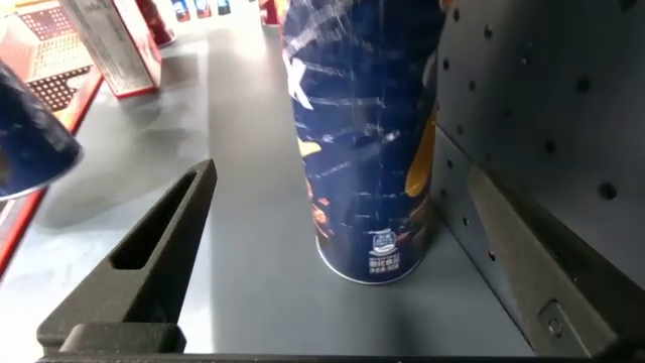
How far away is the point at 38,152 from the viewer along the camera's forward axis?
224mm

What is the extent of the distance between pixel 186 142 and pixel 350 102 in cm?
23.6

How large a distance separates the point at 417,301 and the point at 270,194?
125 mm

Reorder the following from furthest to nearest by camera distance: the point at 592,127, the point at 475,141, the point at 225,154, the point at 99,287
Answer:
the point at 225,154 > the point at 475,141 > the point at 592,127 > the point at 99,287

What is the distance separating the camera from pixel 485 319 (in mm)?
171

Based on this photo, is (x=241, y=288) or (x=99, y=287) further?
(x=241, y=288)

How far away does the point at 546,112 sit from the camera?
10.8cm

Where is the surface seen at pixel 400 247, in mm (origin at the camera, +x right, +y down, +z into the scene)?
(40, 34, 166)

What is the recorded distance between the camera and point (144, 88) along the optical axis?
378 mm

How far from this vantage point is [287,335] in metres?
0.178

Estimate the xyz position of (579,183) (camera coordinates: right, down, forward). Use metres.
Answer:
(0.082, 0.001, 0.104)

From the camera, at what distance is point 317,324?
18.0 centimetres

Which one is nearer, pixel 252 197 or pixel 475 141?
pixel 475 141

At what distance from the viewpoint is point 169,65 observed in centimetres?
43.1

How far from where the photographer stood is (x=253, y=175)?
0.858 feet

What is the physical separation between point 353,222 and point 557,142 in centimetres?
8.2

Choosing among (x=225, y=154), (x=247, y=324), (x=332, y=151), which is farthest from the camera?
(x=225, y=154)

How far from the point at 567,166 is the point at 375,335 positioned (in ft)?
0.394

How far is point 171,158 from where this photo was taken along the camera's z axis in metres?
0.288

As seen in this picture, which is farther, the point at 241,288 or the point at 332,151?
the point at 241,288

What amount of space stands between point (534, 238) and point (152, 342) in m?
0.090

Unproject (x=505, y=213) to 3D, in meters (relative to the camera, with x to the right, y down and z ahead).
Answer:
(0.055, 0.010, 0.098)

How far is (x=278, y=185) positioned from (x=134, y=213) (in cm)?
11.0
